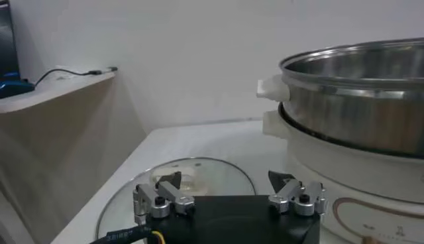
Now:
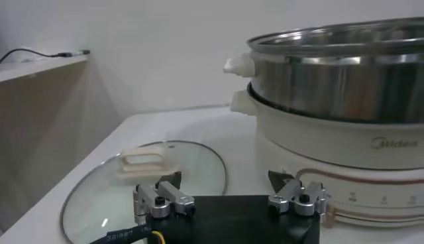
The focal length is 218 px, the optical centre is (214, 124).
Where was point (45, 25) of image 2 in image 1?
[78, 46]
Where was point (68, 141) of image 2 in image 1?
[95, 153]
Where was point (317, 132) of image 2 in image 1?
[357, 163]
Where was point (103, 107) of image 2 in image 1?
[129, 121]
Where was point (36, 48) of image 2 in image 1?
[70, 66]
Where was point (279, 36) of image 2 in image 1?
[311, 54]
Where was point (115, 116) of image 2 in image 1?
[140, 130]
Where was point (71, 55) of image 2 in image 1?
[101, 72]
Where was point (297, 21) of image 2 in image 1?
[322, 35]
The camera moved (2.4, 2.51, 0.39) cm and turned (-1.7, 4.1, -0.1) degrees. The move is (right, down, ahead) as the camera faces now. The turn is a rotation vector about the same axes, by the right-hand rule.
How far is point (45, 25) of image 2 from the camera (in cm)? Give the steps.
Match in image 1: (78, 46)
Lens distortion: small
Corrected for the turn = (78, 46) rotated by (1.7, -4.1, 0.1) degrees = (54, 34)
Disparity in x = 54 - 45 = 9 px, too small to triangulate
Estimated depth ~ 64.2 cm
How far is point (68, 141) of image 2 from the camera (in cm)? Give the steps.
Match in image 1: (95, 153)
Lens distortion: small
Corrected for the turn = (95, 153) rotated by (1.7, -4.1, 0.1) degrees = (74, 147)
Disparity in x = 74 - 68 = 6 px, too small to triangulate
Estimated depth ~ 80.4 cm
